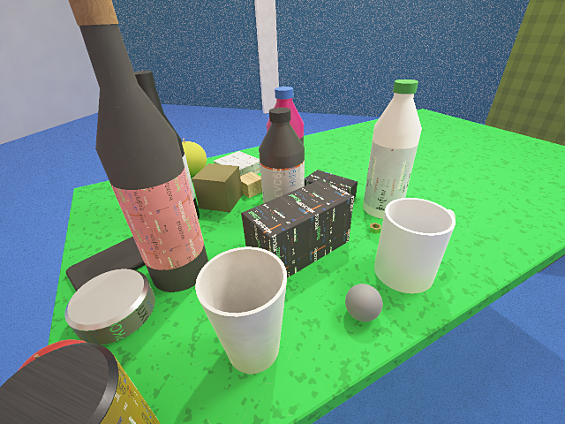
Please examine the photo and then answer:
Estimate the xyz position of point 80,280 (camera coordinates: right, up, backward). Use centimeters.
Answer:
(-26.5, -9.0, -37.5)

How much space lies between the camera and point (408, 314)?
32.3 centimetres

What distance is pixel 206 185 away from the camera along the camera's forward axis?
0.49 metres

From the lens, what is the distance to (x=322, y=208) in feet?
1.19

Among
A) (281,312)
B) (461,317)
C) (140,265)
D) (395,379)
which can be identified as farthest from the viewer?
(395,379)

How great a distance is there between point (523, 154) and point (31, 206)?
8.055 ft

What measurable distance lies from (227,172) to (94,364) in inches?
14.27

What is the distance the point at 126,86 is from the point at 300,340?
0.30 metres

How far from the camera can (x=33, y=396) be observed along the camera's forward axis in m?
0.16

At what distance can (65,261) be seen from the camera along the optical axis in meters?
0.42

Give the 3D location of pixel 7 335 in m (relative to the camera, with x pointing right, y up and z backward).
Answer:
(-1.024, -0.458, -1.062)

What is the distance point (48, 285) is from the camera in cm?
125.7

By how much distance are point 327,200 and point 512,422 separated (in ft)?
3.00

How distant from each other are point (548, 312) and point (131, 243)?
55.21 inches

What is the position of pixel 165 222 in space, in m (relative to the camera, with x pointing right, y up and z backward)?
(-0.125, -0.011, -0.306)

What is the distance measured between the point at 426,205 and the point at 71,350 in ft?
1.21

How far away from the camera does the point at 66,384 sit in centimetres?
16.8

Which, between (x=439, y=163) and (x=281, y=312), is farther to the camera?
(x=439, y=163)

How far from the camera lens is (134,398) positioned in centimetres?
19.2

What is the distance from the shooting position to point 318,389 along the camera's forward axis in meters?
0.26

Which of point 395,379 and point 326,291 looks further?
point 395,379

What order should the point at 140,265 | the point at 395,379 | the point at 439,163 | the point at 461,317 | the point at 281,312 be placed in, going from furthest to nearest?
the point at 395,379
the point at 439,163
the point at 140,265
the point at 461,317
the point at 281,312
